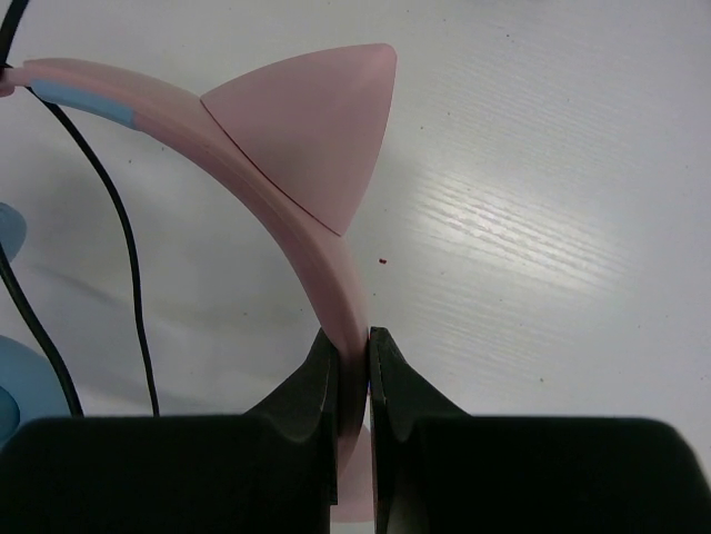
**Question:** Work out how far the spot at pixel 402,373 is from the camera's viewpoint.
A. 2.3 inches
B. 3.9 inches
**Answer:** B.

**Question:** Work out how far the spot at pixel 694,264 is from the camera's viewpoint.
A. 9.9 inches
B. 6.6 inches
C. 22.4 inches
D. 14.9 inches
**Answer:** A.

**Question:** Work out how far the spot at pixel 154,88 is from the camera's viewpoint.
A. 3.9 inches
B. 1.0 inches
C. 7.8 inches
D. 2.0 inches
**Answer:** A.

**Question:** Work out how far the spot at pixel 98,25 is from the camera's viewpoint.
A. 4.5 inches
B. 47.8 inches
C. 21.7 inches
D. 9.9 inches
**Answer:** D.

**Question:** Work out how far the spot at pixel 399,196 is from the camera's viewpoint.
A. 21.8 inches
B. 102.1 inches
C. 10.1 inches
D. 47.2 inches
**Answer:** C.

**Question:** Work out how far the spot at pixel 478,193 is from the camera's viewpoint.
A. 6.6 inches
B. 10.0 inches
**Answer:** B.

